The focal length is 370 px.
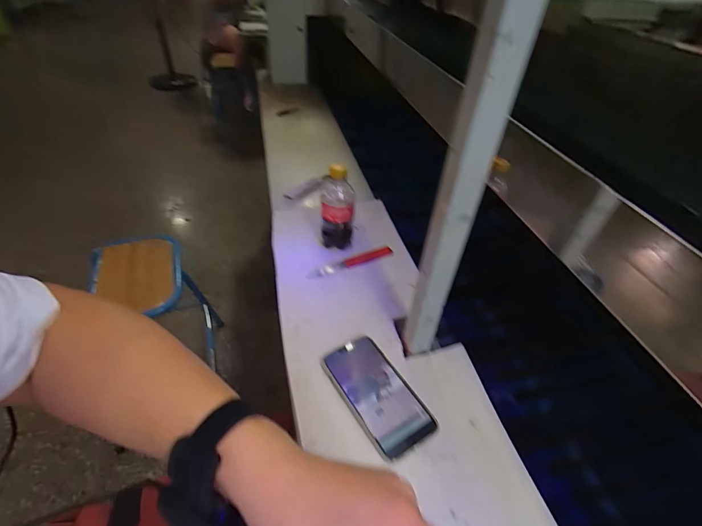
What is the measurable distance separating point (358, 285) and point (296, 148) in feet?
2.517

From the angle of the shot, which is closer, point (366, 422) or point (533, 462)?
point (366, 422)

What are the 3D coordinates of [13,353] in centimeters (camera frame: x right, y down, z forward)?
(-23.3, 6.2, 25.4)

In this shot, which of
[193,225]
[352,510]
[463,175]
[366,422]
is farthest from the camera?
[193,225]

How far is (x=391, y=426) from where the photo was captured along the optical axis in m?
0.444

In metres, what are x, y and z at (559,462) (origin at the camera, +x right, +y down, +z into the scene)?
(0.284, 0.272, 0.502)

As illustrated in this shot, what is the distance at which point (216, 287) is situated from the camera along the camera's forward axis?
5.101ft

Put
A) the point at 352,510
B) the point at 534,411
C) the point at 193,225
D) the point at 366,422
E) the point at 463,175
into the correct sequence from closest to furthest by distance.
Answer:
the point at 352,510 < the point at 463,175 < the point at 366,422 < the point at 534,411 < the point at 193,225

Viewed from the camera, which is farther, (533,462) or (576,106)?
(533,462)

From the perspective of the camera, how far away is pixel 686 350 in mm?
519

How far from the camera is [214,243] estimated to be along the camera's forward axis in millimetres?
1708

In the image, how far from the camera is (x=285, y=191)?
2.711 feet

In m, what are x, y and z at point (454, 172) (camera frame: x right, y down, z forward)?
(0.097, -0.085, 0.347)

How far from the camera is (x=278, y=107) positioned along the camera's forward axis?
1239 mm

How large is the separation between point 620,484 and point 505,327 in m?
0.264

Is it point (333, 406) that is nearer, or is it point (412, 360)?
point (333, 406)

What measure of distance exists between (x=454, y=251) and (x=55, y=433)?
1.300 m

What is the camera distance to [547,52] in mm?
293

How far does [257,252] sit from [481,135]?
141.5 cm

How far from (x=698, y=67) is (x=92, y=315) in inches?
21.51

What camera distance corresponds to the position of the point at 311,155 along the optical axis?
1234 mm

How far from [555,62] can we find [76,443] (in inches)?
55.48

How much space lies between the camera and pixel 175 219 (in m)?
2.034
